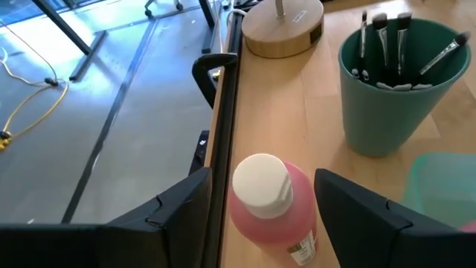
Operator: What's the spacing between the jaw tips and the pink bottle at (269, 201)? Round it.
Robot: 1 cm.
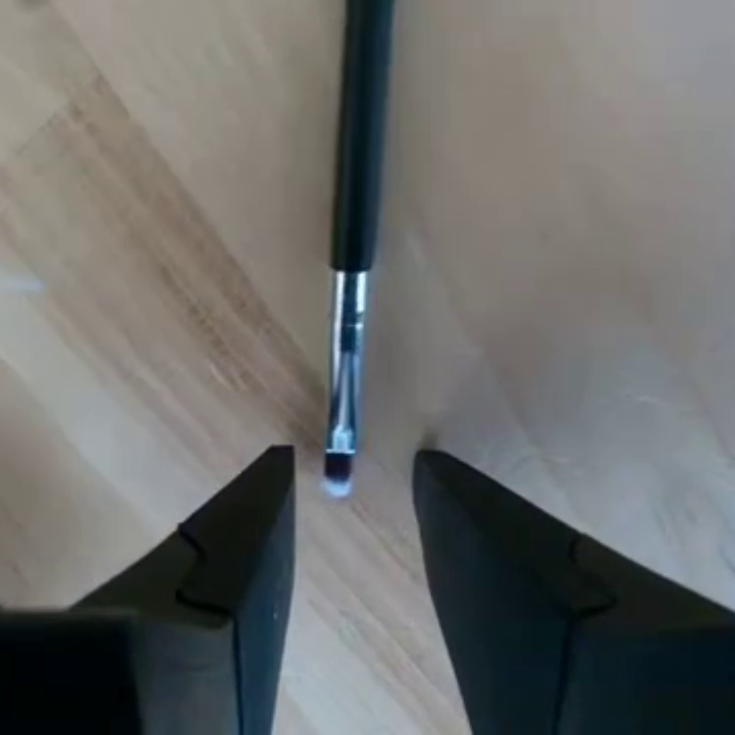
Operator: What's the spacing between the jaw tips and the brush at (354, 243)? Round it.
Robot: 4 cm.
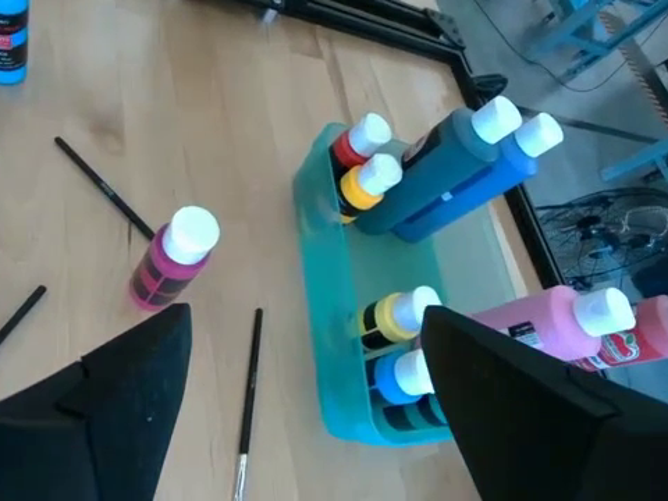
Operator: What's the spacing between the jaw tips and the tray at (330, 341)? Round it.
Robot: 24 cm.
